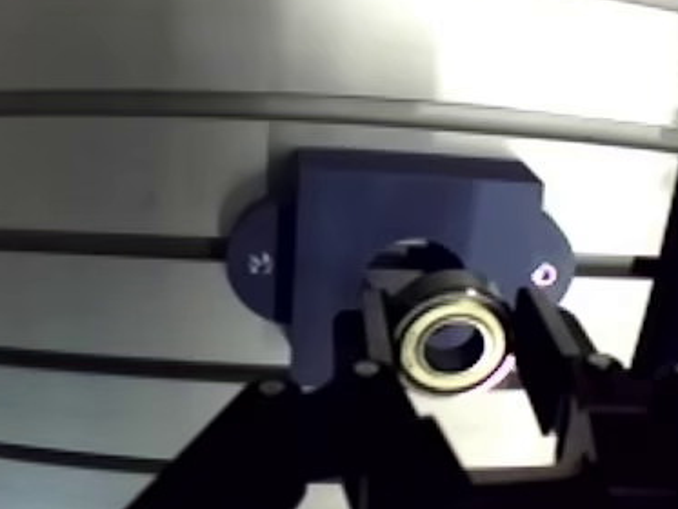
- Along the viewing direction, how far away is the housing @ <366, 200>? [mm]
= 205
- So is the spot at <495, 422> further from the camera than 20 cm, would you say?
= Yes.
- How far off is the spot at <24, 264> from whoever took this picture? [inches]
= 9.2
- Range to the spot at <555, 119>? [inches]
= 8.9
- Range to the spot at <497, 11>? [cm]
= 20.6
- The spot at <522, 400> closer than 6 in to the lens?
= No.
